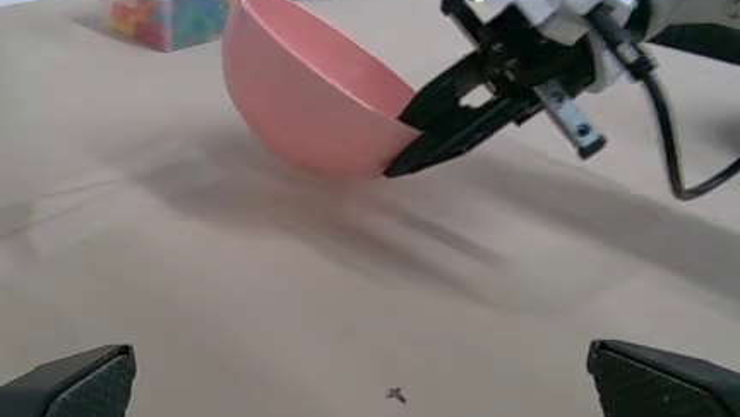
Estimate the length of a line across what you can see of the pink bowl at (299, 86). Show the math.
Physical size ≈ 10.9 cm
Endpoints: (226, 31), (392, 156)
Size in the image = √((392 − 226)² + (156 − 31)²) = 208 px
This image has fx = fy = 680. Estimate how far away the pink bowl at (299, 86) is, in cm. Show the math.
Distance = focal length × physical size / size in the image = 680 × 10.9 / 208 = 35.6 cm
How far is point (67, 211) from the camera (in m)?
0.383
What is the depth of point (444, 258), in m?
0.359
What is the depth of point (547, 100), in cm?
32.7
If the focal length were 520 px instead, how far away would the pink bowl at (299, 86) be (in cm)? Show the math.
Distance = focal length × physical size / size in the image = 520 × 10.9 / 208 = 27.2 cm
